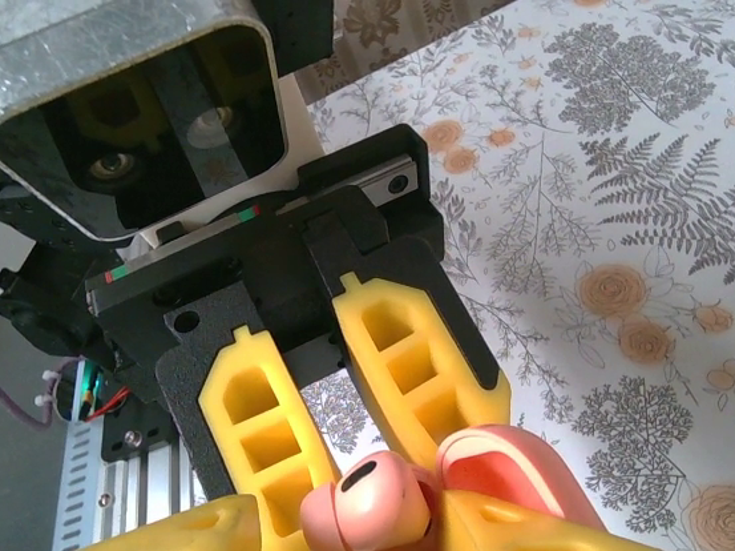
(1) Which of the wallpaper seen at <593, 129> and the earbud seen at <374, 511> sits nearer to my fingertips?
Solution: the earbud
